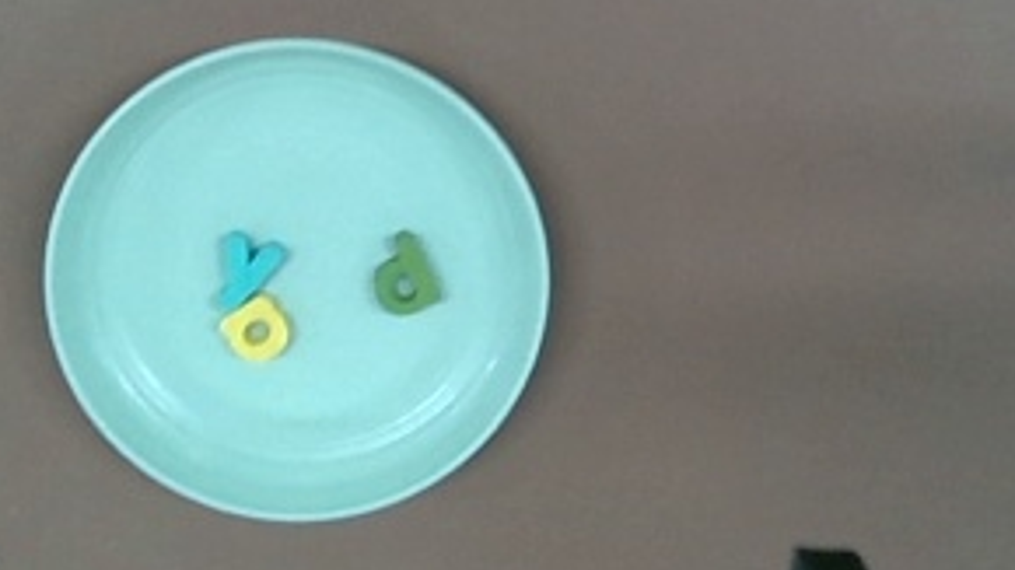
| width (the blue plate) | 19.7 cm |
